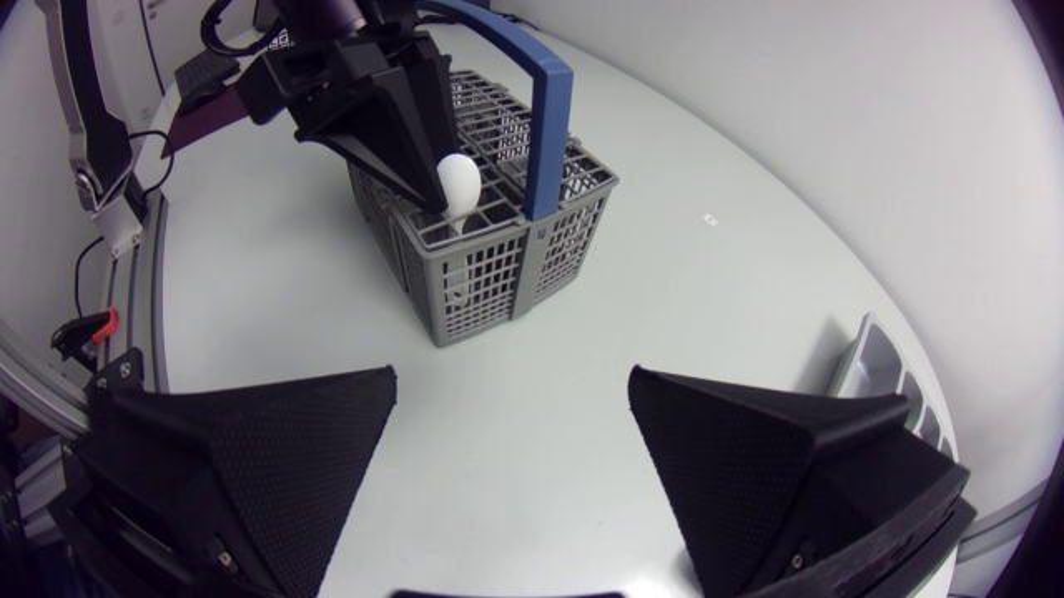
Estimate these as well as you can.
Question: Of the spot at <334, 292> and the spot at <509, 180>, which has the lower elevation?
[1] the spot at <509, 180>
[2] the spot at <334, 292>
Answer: 2

